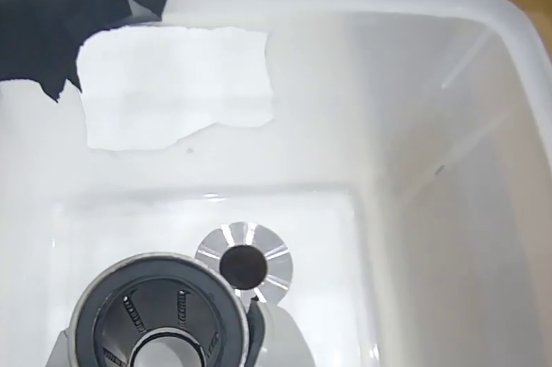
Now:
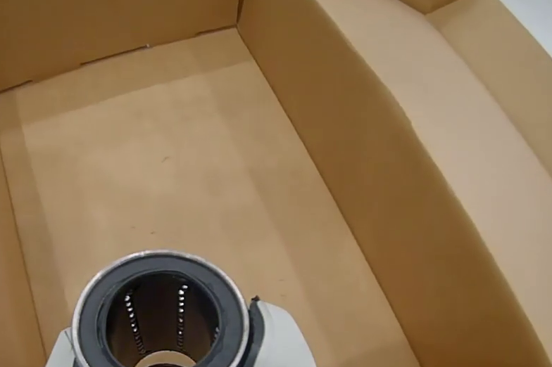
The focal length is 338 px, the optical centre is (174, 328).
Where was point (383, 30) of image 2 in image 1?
out of view
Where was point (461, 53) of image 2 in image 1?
out of view
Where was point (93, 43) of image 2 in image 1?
out of view
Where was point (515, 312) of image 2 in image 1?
out of view
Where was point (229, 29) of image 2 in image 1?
out of view
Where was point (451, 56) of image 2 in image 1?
out of view
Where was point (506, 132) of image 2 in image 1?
out of view
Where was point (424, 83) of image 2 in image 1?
out of view
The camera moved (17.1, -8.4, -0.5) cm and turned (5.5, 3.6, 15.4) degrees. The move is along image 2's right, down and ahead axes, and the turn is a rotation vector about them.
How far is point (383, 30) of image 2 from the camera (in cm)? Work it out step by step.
In image 1: out of view, so can't triangulate
Depth by eye ≈ 19.0 cm
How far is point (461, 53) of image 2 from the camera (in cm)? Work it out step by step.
In image 1: out of view, so can't triangulate
Depth by eye ≈ 25.4 cm
